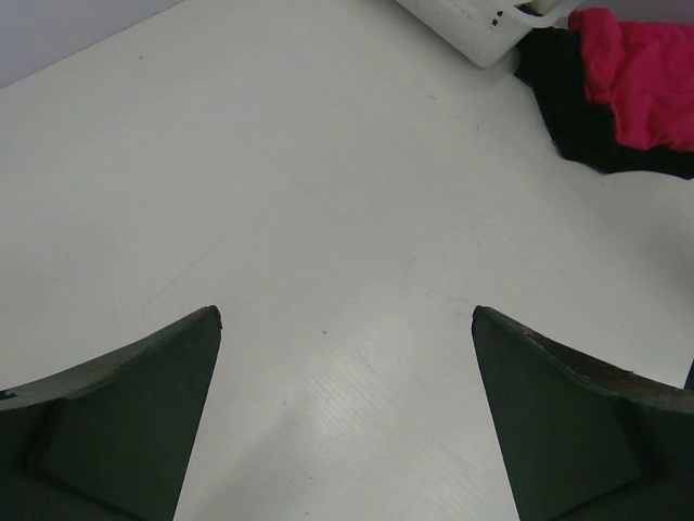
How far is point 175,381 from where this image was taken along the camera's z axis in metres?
0.111

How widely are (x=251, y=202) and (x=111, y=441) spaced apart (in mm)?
345

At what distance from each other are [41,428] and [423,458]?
0.338 meters

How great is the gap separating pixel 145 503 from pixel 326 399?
266 mm

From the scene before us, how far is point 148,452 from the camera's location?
0.097 meters

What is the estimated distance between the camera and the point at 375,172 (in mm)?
459

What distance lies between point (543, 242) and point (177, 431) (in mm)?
454

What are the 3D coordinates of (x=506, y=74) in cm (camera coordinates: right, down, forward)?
(21.4, -26.2, 57.4)

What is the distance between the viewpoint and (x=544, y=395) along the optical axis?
0.095 metres

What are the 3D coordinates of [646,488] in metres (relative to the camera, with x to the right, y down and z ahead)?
(0.045, 0.034, 0.064)

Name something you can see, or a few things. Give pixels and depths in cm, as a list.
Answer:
- pink t-shirt [640,76]: 53.9 cm
- black t-shirt [575,103]: 53.6 cm

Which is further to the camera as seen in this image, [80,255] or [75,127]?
[75,127]

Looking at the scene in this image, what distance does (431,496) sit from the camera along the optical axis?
13.51 inches

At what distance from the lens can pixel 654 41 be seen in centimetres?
55.9

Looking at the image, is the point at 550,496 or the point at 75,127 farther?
the point at 75,127

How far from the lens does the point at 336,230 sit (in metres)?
0.420

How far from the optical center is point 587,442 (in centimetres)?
7.8

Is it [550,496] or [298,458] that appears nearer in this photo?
[550,496]
